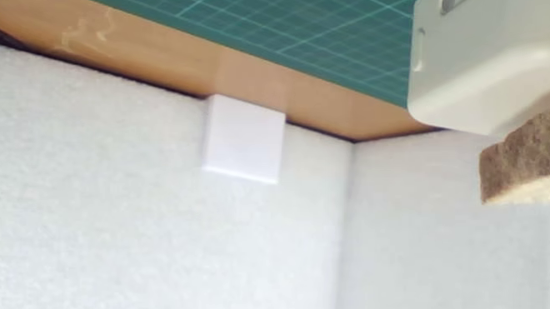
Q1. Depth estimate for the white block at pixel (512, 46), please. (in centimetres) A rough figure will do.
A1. 22 centimetres from the camera.

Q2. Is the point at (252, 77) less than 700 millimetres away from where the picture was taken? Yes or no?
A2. Yes

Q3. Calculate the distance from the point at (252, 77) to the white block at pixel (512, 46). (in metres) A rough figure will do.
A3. Roughly 0.26 metres.

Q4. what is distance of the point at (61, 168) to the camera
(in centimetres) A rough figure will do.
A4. Roughly 44 centimetres.

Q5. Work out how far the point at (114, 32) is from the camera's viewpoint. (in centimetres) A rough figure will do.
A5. 41 centimetres, roughly.

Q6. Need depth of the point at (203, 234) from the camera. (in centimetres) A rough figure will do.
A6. 50 centimetres.

